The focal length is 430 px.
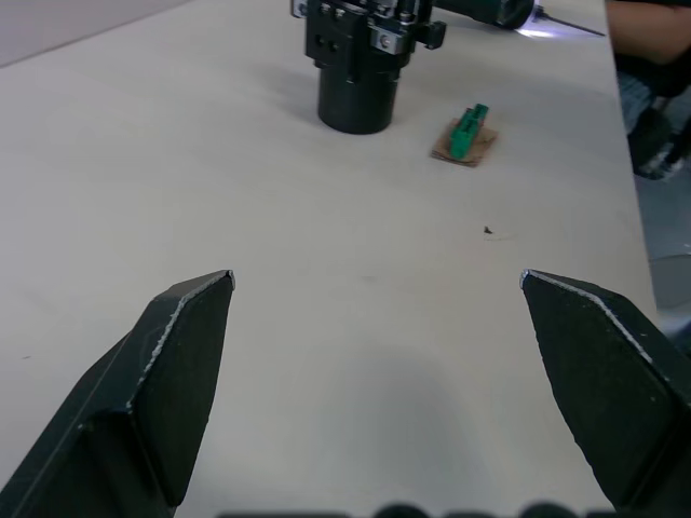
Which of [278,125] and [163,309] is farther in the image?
[278,125]

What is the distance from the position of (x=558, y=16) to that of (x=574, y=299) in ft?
1.74

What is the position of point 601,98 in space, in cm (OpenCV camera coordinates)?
(21.0, -13.0, 34.6)

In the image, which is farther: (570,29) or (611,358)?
(570,29)

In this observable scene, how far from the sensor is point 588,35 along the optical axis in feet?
1.50

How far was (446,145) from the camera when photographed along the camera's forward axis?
0.27 meters

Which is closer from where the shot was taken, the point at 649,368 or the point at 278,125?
the point at 649,368

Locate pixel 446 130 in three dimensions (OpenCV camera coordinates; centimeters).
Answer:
(6.6, -8.4, 28.0)

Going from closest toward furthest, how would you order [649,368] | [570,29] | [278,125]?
[649,368], [278,125], [570,29]

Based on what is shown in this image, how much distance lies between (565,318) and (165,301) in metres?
0.07

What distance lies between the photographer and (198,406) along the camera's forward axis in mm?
77

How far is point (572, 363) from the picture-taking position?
0.08 m

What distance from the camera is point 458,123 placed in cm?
26.2

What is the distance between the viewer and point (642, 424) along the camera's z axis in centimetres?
6.4

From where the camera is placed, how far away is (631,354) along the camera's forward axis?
6.5 centimetres

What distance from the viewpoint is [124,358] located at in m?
0.06

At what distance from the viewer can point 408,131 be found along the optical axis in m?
0.27

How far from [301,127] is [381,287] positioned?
13.2cm

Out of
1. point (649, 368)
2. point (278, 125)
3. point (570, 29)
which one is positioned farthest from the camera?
point (570, 29)

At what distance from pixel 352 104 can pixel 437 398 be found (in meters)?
0.17

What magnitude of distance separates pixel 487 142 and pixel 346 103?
0.314 feet

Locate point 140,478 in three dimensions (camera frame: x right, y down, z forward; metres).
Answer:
(-0.030, 0.033, 0.062)
